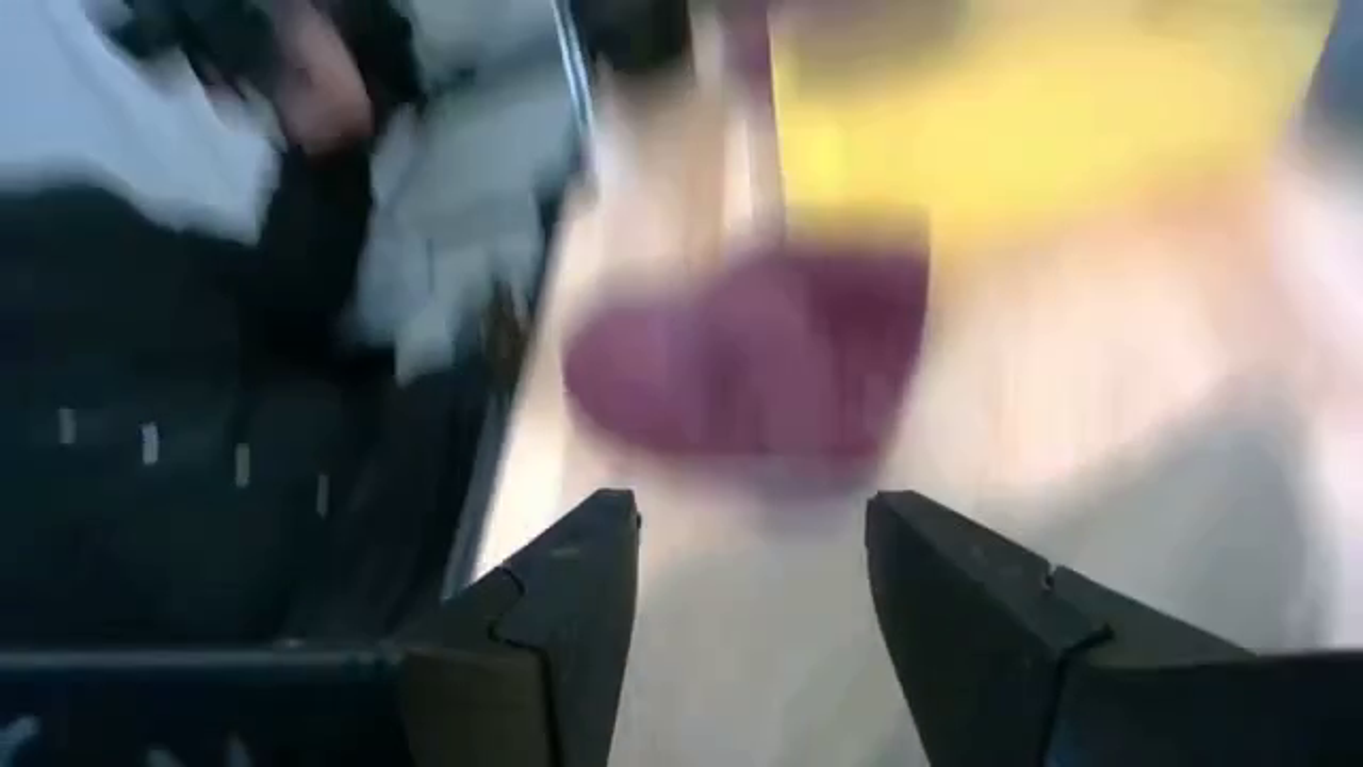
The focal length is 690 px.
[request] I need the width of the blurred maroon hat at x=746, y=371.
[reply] Around 113 millimeters, I'd say.
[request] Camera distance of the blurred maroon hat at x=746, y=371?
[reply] Roughly 317 millimeters from the viewpoint.
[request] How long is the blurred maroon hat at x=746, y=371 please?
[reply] I'd guess 198 millimeters.
